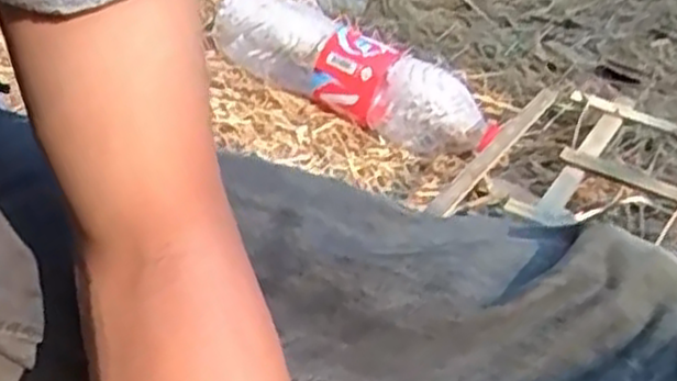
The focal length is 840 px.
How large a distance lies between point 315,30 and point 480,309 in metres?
0.529

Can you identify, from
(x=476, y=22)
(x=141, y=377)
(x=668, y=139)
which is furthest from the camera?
(x=476, y=22)

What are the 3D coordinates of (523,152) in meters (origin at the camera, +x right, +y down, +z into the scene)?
(0.191, -0.040, 0.873)

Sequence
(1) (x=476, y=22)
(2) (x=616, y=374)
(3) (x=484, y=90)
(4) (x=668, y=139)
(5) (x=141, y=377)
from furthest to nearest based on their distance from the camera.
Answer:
(1) (x=476, y=22) → (3) (x=484, y=90) → (4) (x=668, y=139) → (2) (x=616, y=374) → (5) (x=141, y=377)

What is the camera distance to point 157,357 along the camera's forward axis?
0.974 ft

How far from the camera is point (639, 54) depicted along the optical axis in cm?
108.4

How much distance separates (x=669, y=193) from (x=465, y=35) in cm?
44.0

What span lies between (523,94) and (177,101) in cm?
70.5

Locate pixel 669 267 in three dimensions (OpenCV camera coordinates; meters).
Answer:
(0.148, 0.034, 0.379)

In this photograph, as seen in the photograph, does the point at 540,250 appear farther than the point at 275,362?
Yes

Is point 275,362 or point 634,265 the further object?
point 634,265

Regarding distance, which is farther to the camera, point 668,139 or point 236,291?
point 668,139

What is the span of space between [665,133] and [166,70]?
676mm

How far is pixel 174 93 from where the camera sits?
0.963 feet

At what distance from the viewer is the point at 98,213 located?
11.81 inches

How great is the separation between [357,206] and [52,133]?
0.167m

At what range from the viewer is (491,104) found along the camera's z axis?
0.933 meters

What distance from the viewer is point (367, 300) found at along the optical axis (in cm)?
38.1

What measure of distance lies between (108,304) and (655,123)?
25.87 inches

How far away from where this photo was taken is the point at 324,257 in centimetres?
39.1

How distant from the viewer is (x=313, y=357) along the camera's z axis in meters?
0.386

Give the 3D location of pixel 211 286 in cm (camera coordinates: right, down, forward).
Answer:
(-4.8, 3.6, 31.5)

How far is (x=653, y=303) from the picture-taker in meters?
0.373
